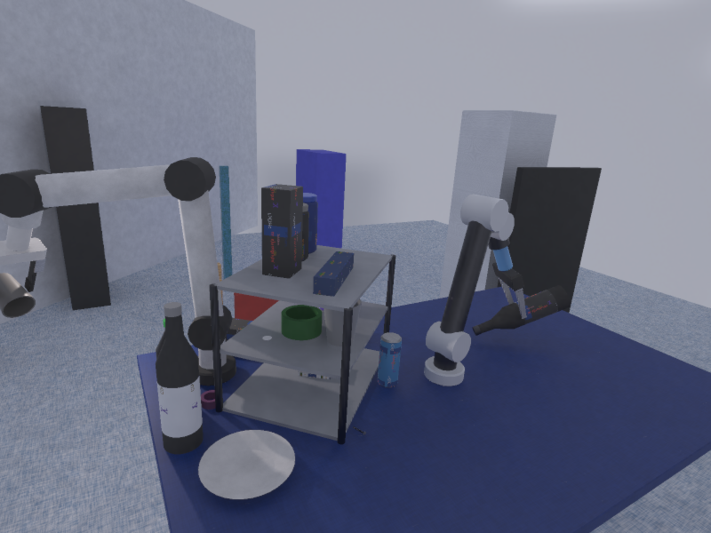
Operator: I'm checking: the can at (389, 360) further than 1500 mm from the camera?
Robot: no
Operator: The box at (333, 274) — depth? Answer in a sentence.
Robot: Its depth is about 886 mm.
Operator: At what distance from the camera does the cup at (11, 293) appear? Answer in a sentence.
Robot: It's about 987 mm away.
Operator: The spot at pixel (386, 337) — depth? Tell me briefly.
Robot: Estimated at 1085 mm.
